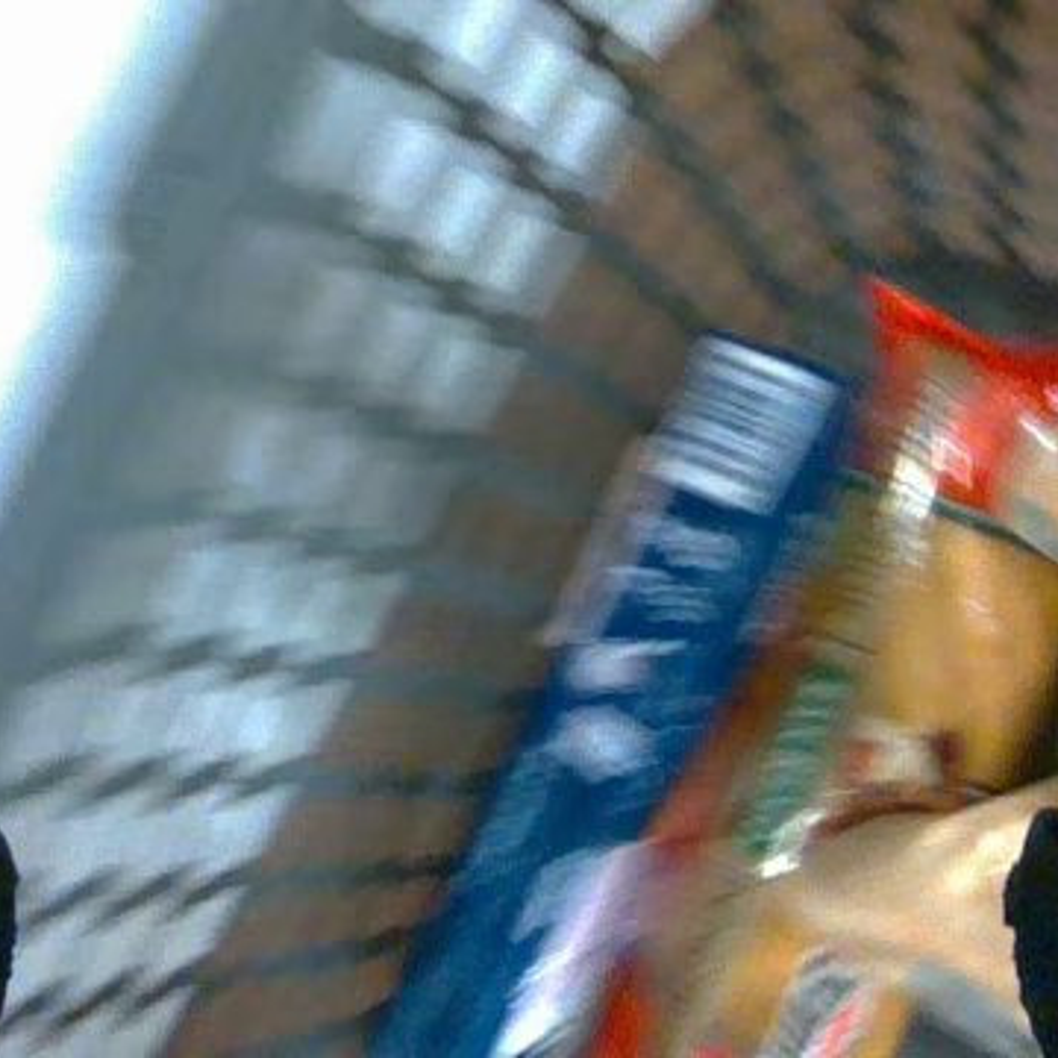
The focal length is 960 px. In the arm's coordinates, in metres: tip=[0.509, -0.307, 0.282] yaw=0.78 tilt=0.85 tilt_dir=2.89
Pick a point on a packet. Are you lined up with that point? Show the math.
Packet: at (521, 938)
Where the gripper would land, going straight down: (925, 803)
Gap right in the picture ≈ -0.117 m
Gap up in the picture ≈ -0.043 m
Picture right, in the arm's axes = (cos(yaw), sin(yaw)) = (cos(0.78), sin(0.78)) = (0.711, 0.703)
Picture up, in the arm's axes = (-sin(yaw), cos(yaw)) = (-0.703, 0.711)
Move = gap right × picture right + gap up × picture up = -0.117 × (0.711, 0.703) + (-0.043) × (-0.703, 0.711) = (-0.053, -0.113) m
Target = tip + move = (0.509, -0.307) + (-0.053, -0.113) = (0.456, -0.420) m
Length of the move = √((-0.053)² + (-0.113)²) = 0.125 m
Lined up (within 0.02 m)? 0.125 ≥ 0.02, so no
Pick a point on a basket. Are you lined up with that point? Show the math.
Basket: at (462, 192)
Where the gripper would land, going straight down: (925, 803)
Gap right in the picture ≈ -0.067 m
Gap up in the picture ≈ 0.142 m
Picture right, in the arm's axes = (cos(yaw), sin(yaw)) = (cos(0.78), sin(0.78)) = (0.711, 0.703)
Picture up, in the arm's axes = (-sin(yaw), cos(yaw)) = (-0.703, 0.711)
Move = gap right × picture right + gap up × picture up = -0.067 × (0.711, 0.703) + 0.142 × (-0.703, 0.711) = (-0.147, 0.054) m
Target = tip + move = (0.509, -0.307) + (-0.147, 0.054) = (0.362, -0.253) m
Length of the move = √((-0.147)² + 0.054²) = 0.157 m
Lined up (within 0.02 m)? 0.157 ≥ 0.02, so no
